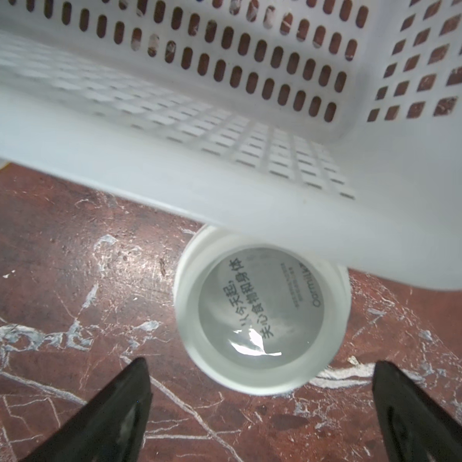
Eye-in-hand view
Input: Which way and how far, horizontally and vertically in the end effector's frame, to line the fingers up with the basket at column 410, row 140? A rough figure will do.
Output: right by 6 centimetres and up by 7 centimetres
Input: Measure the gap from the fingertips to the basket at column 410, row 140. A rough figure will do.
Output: 10 centimetres
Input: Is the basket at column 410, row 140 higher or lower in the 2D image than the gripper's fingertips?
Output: higher
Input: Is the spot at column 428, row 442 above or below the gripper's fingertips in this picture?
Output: below
